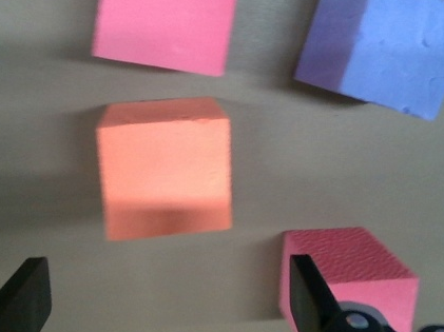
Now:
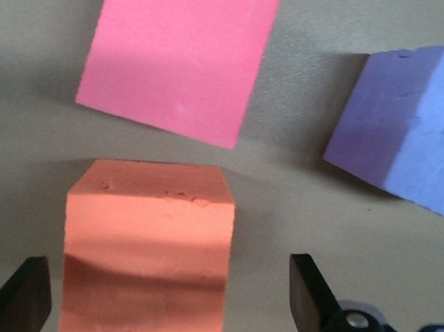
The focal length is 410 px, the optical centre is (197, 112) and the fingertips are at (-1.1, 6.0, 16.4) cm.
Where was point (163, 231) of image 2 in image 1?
[176, 146]
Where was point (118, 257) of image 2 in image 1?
[144, 170]
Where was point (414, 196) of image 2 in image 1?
[364, 94]
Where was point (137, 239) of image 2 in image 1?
[157, 154]
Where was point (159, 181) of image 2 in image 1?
[166, 112]
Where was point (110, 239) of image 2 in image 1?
[136, 157]
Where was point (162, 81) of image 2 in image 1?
[159, 30]
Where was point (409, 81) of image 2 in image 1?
[353, 5]
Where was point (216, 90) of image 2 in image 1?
[202, 32]
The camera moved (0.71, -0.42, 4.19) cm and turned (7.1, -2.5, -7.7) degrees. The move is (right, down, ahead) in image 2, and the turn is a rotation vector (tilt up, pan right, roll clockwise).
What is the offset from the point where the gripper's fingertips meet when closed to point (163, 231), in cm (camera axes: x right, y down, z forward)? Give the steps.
Same point in image 1: (176, 146)
Lens distortion: small
With the camera's turn undone = (176, 146) rotated by (-7.1, 2.5, 7.7) degrees = (186, 196)
Shift in y = 196 - 231 = -35 px
Pixels from centre = 196 - 112 = 84 px
Depth = (focal length * move down - pixels from centre * move ahead) / shift = (410 * (-0.42) - 84 * 4.19) / (-35) = (-172.2 - 351.96) / (-35) = -524.16 / (-35) = 15.0 cm
Right of the camera = (x - centre x) * depth / focal length = (163 - 197) * 15.0 / 410 = -1.2 cm
Down from the camera = (y - centre y) * depth / focal length = (231 - 112) * 15.0 / 410 = 4.4 cm
From the fingertips = (right, down, depth) - fingertips = (-1.2, 4.4, 15.0) - (-1.1, 6.0, 16.4) = (-0.1, -1.6, -1.4) cm
If I closed now, would that point be between the fingertips? maybe
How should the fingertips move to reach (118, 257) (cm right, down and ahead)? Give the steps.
Same point in image 1: (144, 170)
Lens distortion: small
With the camera's turn undone = (144, 170) rotated by (-7.1, 2.5, 7.7) degrees = (150, 216)
Shift in y = 216 - 257 = -41 px
Pixels from centre = 216 - 112 = 104 px
Depth = (focal length * move down - pixels from centre * move ahead) / shift = (410 * (-0.42) - 104 * 4.19) / (-41) = (-172.2 - 435.76) / (-41) = -607.96 / (-41) = 14.8 cm
Right of the camera = (x - centre x) * depth / focal length = (118 - 197) * 14.8 / 410 = -2.9 cm
Down from the camera = (y - centre y) * depth / focal length = (257 - 112) * 14.8 / 410 = 5.2 cm
From the fingertips = (right, down, depth) - fingertips = (-2.9, 5.2, 14.8) - (-1.1, 6.0, 16.4) = (-1.8, -0.8, -1.6) cm
If I closed now, would that point be between the fingertips? yes
